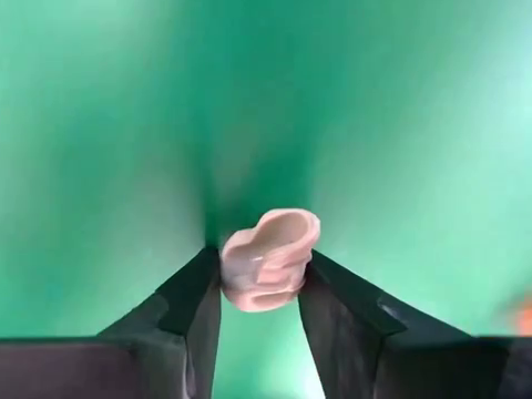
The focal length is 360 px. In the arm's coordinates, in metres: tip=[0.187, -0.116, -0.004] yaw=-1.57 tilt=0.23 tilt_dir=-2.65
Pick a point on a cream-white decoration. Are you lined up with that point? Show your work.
Cream-white decoration: pixel (269, 259)
Where the gripper would land: (259, 264)
Gap right in the picture ≈ 0.000 m
Gap up in the picture ≈ 0.014 m
Picture right, in the arm's axes = (cos(yaw), sin(yaw)) = (cos(-1.57), sin(-1.57)) = (0.001, -1.000)
Picture up, in the arm's axes = (-sin(yaw), cos(yaw)) = (1.000, 0.001)
Move = gap right · picture right + gap up · picture up = 0.000 · (0.001, -1.000) + 0.014 · (1.000, 0.001) = (0.014, 0.000) m
Goal = tip + move = (0.187, -0.116) + (0.014, 0.000) = (0.201, -0.116) m
Length of the move = √(0.014² + 0.000²) = 0.014 m
Lined up (within 0.02 m)? 0.014 < 0.02, so yes
